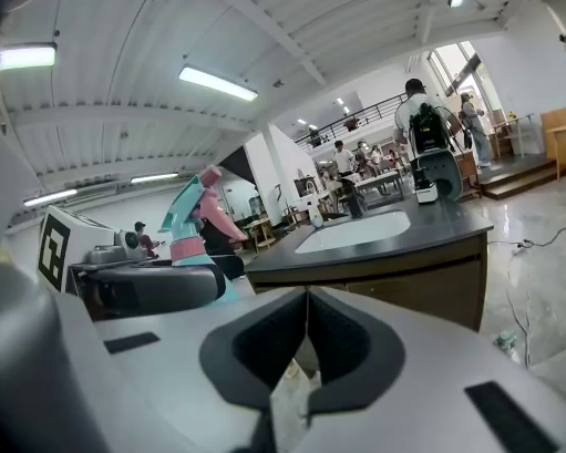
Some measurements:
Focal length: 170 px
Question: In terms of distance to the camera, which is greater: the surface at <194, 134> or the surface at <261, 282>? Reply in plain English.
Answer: It's the surface at <194, 134>.

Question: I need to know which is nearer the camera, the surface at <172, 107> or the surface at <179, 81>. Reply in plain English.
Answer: The surface at <179, 81> is in front.

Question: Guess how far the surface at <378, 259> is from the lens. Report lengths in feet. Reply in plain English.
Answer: Its depth is about 1.3 feet.

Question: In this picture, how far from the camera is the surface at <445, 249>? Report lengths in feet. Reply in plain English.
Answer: About 0.9 feet from the camera.

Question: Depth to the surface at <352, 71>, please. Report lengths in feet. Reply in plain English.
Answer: Close to 6.5 feet.

